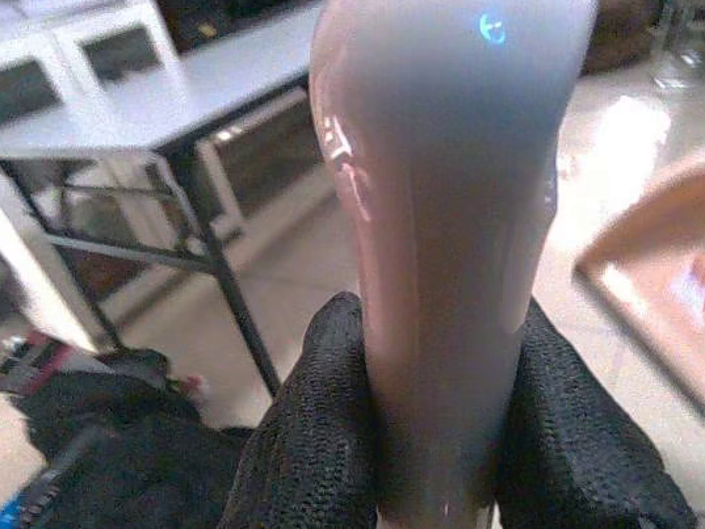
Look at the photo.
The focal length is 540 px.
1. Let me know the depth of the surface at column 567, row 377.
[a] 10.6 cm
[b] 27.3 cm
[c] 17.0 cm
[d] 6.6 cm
[d] 6.6 cm
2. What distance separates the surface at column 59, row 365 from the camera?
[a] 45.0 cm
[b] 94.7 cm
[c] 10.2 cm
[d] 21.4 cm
[b] 94.7 cm
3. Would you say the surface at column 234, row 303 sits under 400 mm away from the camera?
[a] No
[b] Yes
[a] No
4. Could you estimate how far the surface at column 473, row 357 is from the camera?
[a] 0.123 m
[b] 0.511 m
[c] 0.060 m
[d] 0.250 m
[c] 0.060 m
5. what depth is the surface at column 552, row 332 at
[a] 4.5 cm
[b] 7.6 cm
[b] 7.6 cm
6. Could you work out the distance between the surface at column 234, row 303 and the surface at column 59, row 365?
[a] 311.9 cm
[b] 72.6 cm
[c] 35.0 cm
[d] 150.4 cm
[c] 35.0 cm
